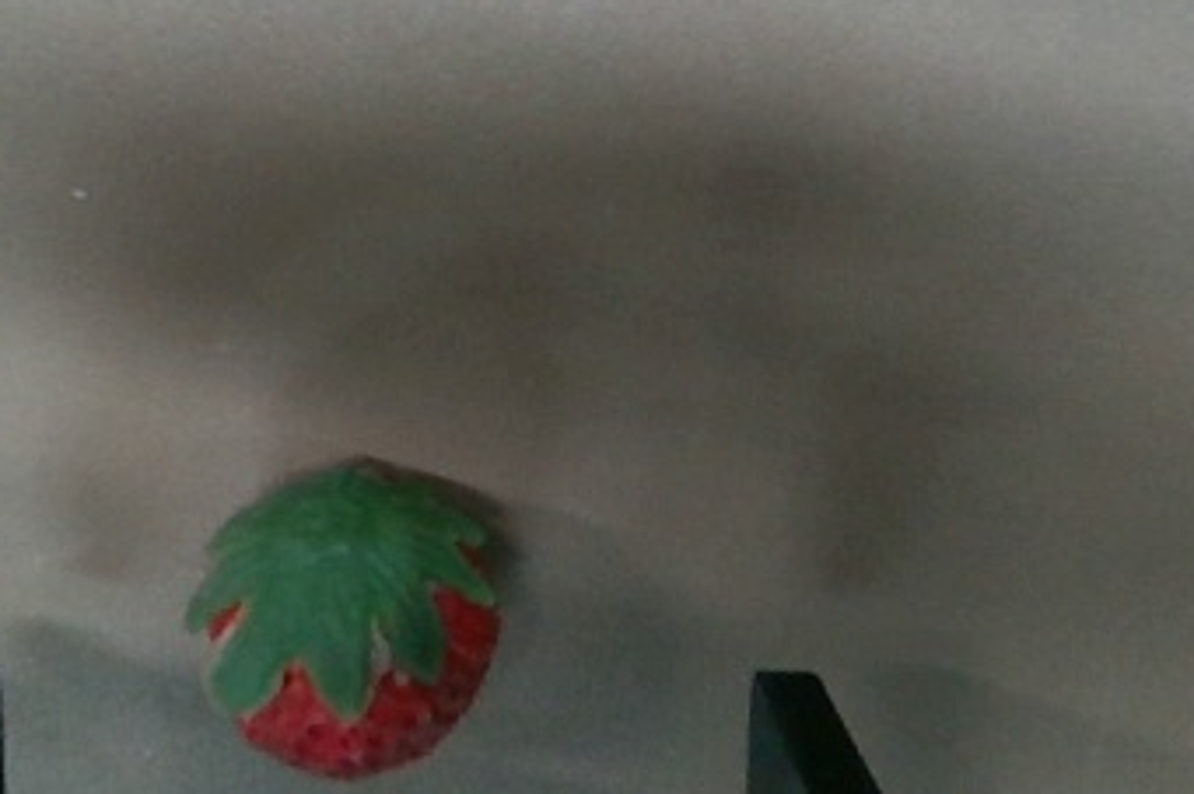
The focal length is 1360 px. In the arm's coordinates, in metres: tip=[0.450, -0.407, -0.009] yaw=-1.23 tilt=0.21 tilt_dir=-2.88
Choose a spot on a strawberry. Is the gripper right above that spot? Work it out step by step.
Strawberry: at (348, 603)
Going straight down, the gripper lands at: (377, 709)
Gap right in the image ≈ 0.000 m
Gap up in the image ≈ 0.029 m
Image right, in the arm's axes = (cos(yaw), sin(yaw)) = (cos(-1.23), sin(-1.23)) = (0.334, -0.942)
Image up, in the arm's axes = (-sin(yaw), cos(yaw)) = (0.942, 0.334)
Move = gap right × image right + gap up × image up = 0.000 × (0.334, -0.942) + 0.029 × (0.942, 0.334) = (0.027, 0.010) m
New position = tip + move = (0.450, -0.407) + (0.027, 0.010) = (0.477, -0.397) m
Distance to move = √(0.027² + 0.010²) = 0.029 m
Lined up (within 0.02 m)? 0.029 ≥ 0.02, so no
